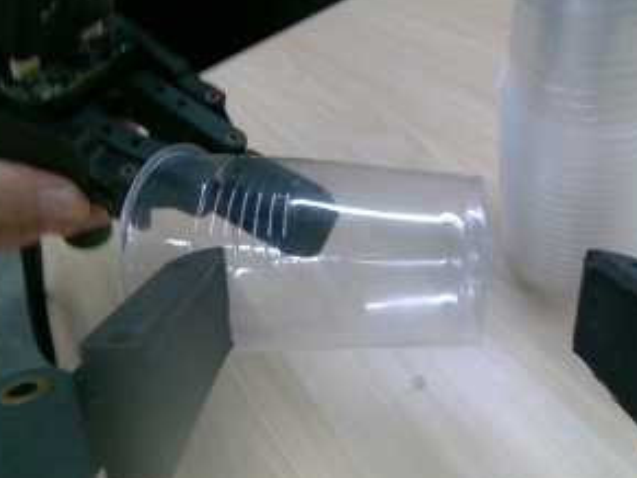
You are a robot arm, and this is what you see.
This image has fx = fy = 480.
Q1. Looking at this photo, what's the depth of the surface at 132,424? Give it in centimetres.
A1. 6.7 centimetres

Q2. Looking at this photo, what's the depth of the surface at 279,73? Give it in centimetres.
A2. 45.3 centimetres

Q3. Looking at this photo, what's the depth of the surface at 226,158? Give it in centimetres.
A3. 15.1 centimetres

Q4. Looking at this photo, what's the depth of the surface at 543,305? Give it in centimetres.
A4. 21.3 centimetres

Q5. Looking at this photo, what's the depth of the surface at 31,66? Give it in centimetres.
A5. 15.9 centimetres

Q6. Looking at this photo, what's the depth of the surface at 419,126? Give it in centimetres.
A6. 33.6 centimetres

